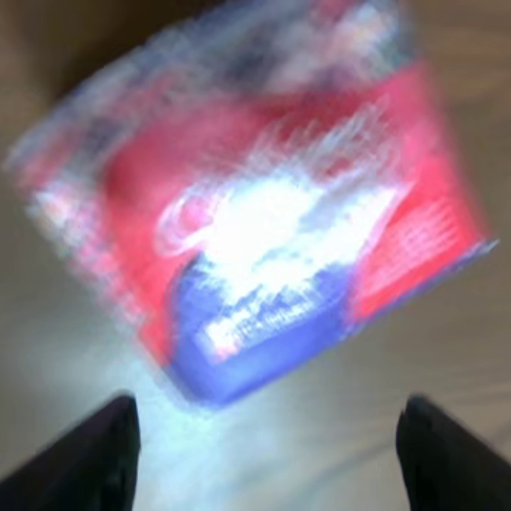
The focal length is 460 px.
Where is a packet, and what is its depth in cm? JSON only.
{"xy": [236, 176], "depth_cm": 13.4}
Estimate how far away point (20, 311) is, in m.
0.20
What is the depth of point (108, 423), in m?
0.08
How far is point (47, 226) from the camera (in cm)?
18.9
